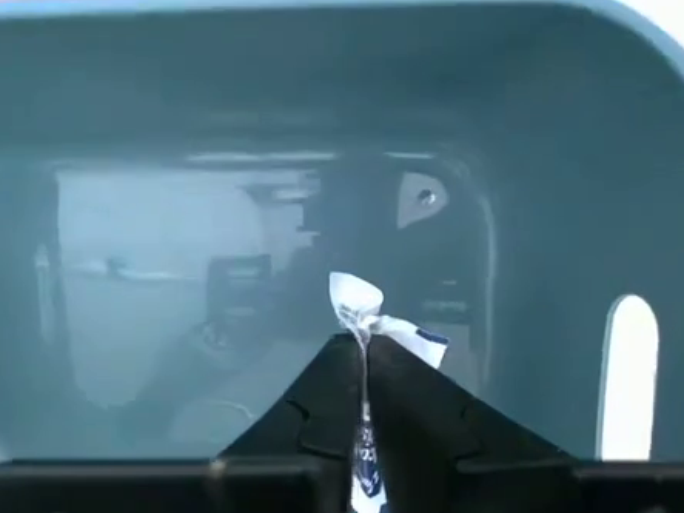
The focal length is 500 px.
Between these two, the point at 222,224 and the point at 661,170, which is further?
the point at 222,224

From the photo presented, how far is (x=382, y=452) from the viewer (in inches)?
3.58

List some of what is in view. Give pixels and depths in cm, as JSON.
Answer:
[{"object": "white-and-blue sachet", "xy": [365, 324], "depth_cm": 11.2}, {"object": "teal bin", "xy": [678, 213], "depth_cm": 8.7}]

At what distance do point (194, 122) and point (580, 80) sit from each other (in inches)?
3.88

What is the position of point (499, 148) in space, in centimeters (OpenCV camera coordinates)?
(4.4, -3.0, 14.2)

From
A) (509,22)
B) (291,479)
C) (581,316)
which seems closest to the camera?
(291,479)

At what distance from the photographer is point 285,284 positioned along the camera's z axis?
15.7 centimetres

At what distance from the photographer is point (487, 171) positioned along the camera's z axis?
0.484 feet

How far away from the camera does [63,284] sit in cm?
15.7

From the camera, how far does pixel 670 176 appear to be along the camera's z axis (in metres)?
0.087

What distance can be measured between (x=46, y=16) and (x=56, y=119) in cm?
6.7

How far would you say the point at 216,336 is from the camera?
0.159 metres

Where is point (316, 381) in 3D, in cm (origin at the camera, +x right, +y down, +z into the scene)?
(-0.4, 2.0, 8.0)

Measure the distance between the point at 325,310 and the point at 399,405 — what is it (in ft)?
0.265

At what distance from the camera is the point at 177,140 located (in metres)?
0.150

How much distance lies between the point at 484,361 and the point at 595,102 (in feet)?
0.283

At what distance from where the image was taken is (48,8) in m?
0.077
